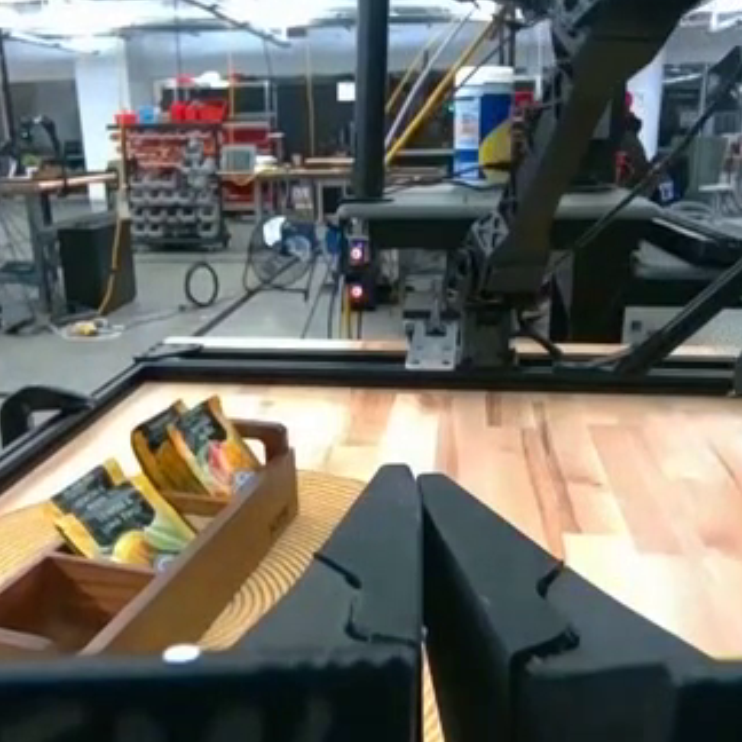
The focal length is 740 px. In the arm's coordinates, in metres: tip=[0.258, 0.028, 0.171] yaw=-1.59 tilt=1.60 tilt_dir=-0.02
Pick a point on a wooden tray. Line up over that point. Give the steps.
Wooden tray: pixel (79, 605)
Where the gripper would land: below the image
Error right in the image ~ -0.162 m
Error up in the image ~ 0.228 m
Image right, in the arm's axes = (cos(yaw), sin(yaw)) = (cos(-1.59), sin(-1.59)) = (-0.019, -1.000)
Image up, in the arm's axes = (-sin(yaw), cos(yaw)) = (1.000, -0.019)
Move = error right * image right + error up * image up = -0.162 * (-0.019, -1.000) + 0.228 * (1.000, -0.019) = (0.231, 0.158) m
Target = tip + move = (0.258, 0.028) + (0.231, 0.158) = (0.489, 0.186) m
Distance to move = sqrt(0.231**2 + 0.158**2) = 0.280 m
Lined up before the move (within 0.02 m)? 0.280 >= 0.02, so no
